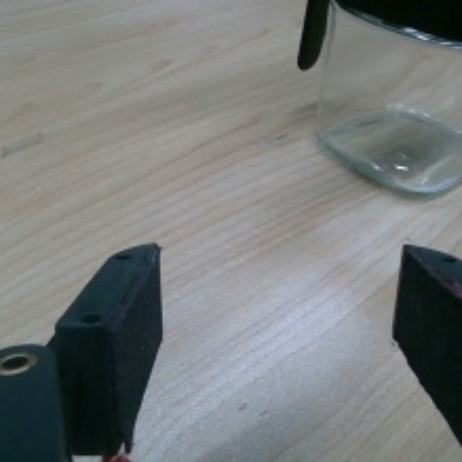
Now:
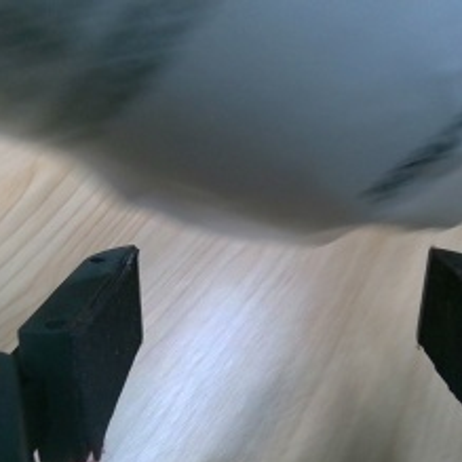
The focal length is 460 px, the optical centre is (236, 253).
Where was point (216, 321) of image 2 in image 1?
out of view
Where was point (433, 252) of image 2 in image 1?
on the gripper
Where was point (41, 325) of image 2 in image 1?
on the gripper
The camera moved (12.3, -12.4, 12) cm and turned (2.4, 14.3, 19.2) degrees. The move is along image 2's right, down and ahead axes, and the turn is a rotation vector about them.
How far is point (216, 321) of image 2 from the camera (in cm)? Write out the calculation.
Match in image 1: out of view, so can't triangulate
Depth by eye ≈ 15.2 cm
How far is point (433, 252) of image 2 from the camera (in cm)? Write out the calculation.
Match in image 1: it moves with the camera, so can't triangulate
Depth by eye ≈ 9.9 cm
